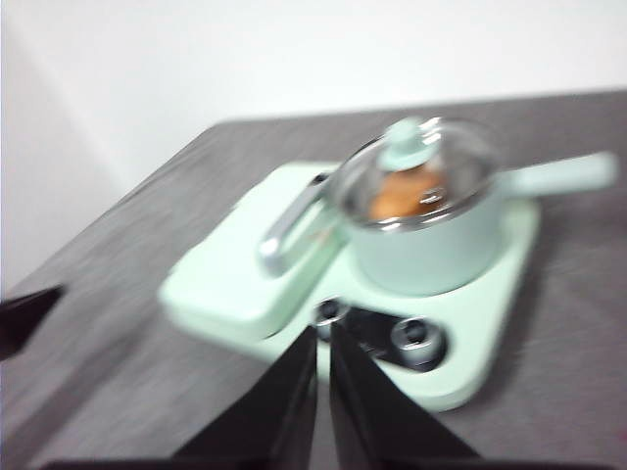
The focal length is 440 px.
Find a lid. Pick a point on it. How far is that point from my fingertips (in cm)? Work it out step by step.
Where the fingertips would meet: at (324, 339), depth ≈ 12.3 cm
Lid: at (418, 175), depth ≈ 39.1 cm
Forward = object depth - fingertip depth = 39.1 - 12.3 = 26.8 cm
Right of the fingertips ≈ 8.5 cm
Down from the fingertips ≈ -8.1 cm
Total distance = √(forward² + right² + down²) = √(26.8² + 8.5² + (-8.1)²) = 29.3 cm
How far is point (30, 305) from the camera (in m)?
0.471
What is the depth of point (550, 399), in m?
0.355
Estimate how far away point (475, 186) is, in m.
0.360
